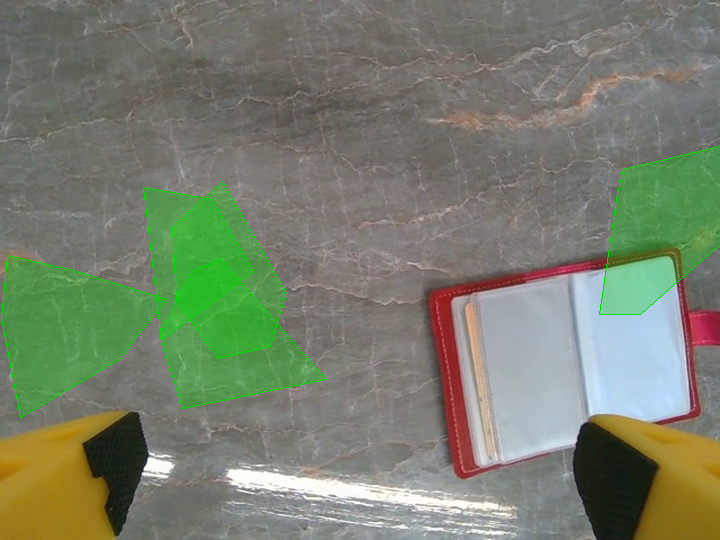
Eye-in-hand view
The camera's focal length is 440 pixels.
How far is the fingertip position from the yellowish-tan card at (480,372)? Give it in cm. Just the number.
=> 16.2
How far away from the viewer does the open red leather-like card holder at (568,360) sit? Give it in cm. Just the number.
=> 24.7
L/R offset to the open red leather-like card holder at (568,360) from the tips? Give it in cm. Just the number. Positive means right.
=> +11.7
